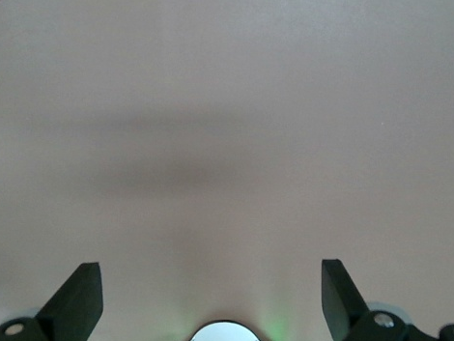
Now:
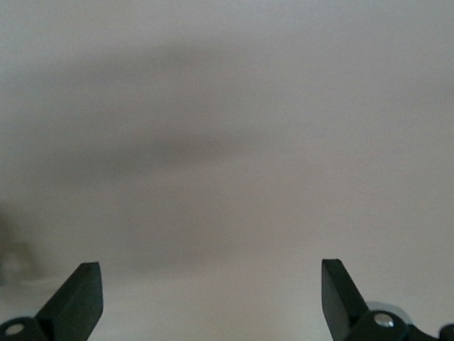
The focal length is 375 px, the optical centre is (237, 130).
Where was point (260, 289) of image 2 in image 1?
[225, 217]
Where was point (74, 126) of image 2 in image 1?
[111, 67]
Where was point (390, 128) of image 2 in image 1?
[333, 101]
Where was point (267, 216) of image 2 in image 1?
[237, 156]
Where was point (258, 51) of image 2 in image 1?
[245, 32]
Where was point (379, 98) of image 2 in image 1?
[326, 76]
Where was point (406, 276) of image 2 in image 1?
[338, 223]
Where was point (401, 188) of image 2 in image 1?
[338, 149]
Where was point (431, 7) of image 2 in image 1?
[365, 17]
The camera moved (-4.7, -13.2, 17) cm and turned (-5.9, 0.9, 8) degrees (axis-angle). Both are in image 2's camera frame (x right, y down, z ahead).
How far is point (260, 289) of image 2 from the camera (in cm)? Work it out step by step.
Same point in image 1: (225, 217)
Lens distortion: small
With the camera's turn undone = (225, 217) rotated by (5.9, -0.9, -8) degrees = (229, 178)
Shift in y = 178 - 289 = -111 px
Pixels from centre = 178 - 130 = 48 px
Depth = (focal length * move down - pixels from centre * move ahead) / shift = (375 * (-13.2) - 48 * 17) / (-111) = (-4950 - 816) / (-111) = -5766 / (-111) = 51.9 cm
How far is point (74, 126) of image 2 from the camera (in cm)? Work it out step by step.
Same point in image 1: (111, 67)
Lens distortion: small
With the camera's turn undone = (111, 67) rotated by (5.9, -0.9, -8) degrees = (91, 45)
Shift in y = 45 - 126 = -81 px
Pixels from centre = 45 - 130 = -85 px
Depth = (focal length * move down - pixels from centre * move ahead) / shift = (375 * (-13.2) - (-85) * 17) / (-81) = (-4950 - (-1445)) / (-81) = -3505 / (-81) = 43.3 cm
